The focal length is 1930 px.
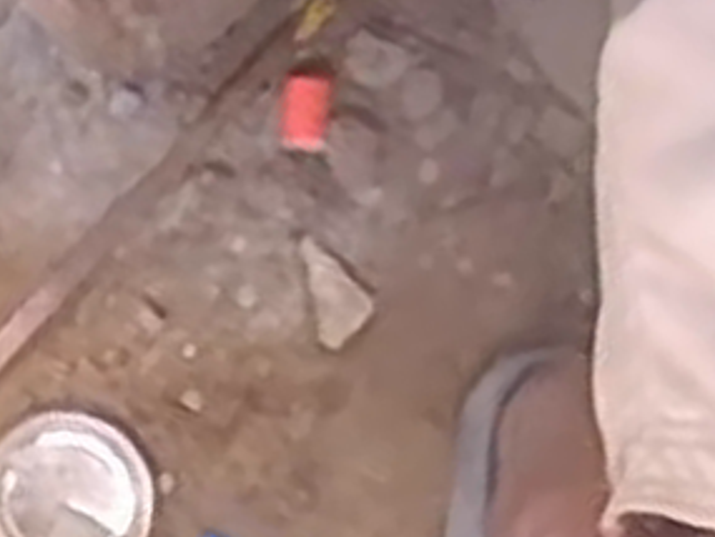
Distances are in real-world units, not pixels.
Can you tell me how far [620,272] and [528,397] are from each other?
0.289 meters

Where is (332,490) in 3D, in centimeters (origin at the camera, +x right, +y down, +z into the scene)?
(-1.2, 9.9, 86.9)

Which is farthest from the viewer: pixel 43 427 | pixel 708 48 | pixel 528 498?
pixel 43 427

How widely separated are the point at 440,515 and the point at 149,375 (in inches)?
5.61

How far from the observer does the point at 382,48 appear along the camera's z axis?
2.894 ft

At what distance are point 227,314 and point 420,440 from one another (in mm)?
103

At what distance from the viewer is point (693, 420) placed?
1.600 ft

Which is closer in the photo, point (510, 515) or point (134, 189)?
point (510, 515)

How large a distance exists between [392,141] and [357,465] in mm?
147

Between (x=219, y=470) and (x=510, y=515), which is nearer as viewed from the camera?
(x=510, y=515)

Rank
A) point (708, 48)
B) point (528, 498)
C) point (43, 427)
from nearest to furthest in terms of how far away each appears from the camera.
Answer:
point (708, 48) < point (528, 498) < point (43, 427)

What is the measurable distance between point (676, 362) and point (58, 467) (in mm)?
397

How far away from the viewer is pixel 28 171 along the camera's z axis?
0.858 meters

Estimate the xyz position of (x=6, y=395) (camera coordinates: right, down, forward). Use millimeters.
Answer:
(-156, 57, 853)

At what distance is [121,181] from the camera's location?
0.865 metres

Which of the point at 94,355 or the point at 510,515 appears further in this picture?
the point at 94,355

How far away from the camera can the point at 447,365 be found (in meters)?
0.883

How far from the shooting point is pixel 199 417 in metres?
0.864

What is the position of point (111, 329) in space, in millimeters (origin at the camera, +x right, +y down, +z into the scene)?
(-110, 28, 864)

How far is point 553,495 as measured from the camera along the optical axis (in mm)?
752

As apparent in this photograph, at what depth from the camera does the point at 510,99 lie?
0.895 m

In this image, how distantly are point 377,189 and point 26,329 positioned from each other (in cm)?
17.1

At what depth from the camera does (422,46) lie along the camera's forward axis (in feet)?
2.923
